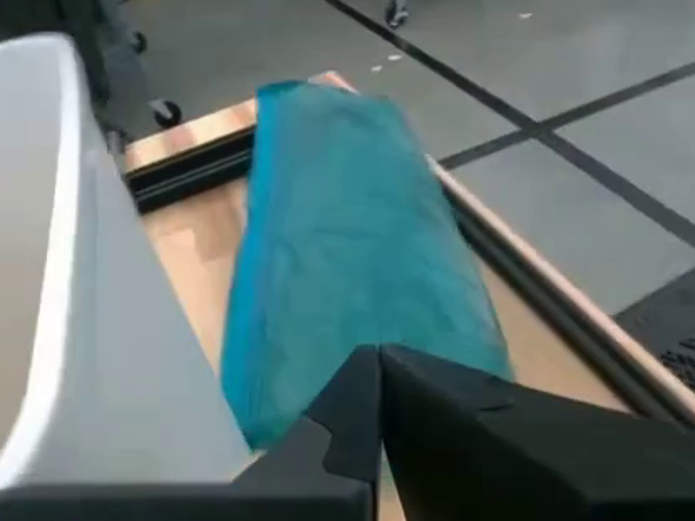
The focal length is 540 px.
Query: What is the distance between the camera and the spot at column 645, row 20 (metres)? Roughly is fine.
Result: Depth: 2.46 m.
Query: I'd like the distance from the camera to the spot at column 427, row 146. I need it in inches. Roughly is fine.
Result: The depth is 80 in.
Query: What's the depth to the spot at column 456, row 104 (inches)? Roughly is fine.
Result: About 87 in.
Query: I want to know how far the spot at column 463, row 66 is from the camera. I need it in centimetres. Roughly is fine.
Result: I'd say 243 cm.
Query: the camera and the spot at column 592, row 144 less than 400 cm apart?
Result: yes
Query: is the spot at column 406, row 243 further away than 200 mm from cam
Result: yes
